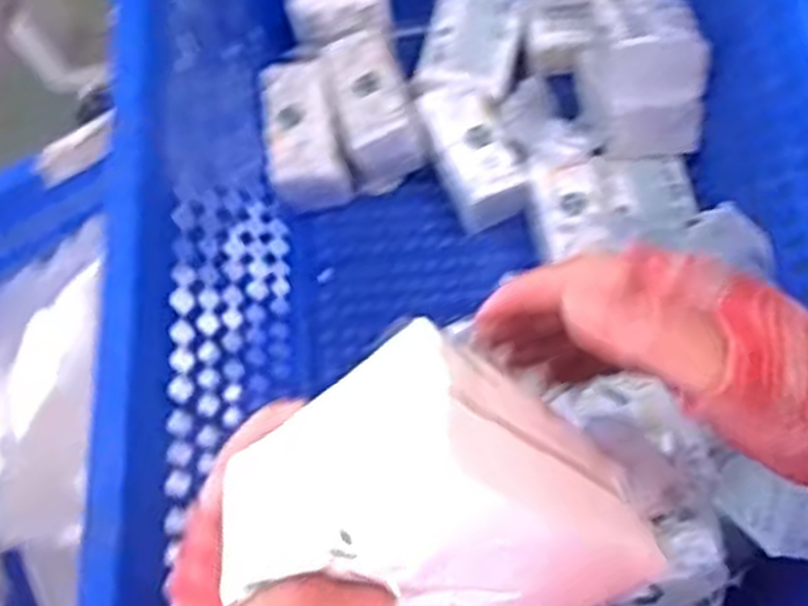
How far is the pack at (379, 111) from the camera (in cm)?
93.9
